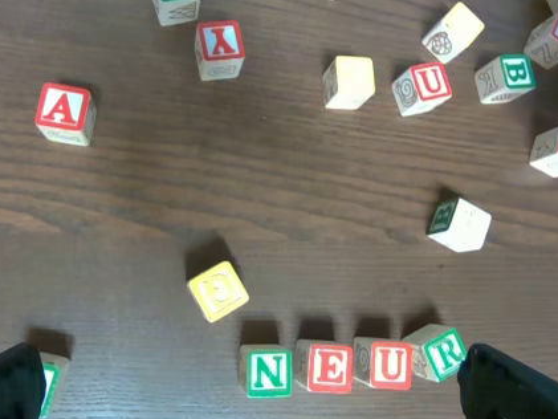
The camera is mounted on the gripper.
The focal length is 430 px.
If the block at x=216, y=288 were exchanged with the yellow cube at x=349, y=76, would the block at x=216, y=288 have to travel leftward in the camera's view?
no
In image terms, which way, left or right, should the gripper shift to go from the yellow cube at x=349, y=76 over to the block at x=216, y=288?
left
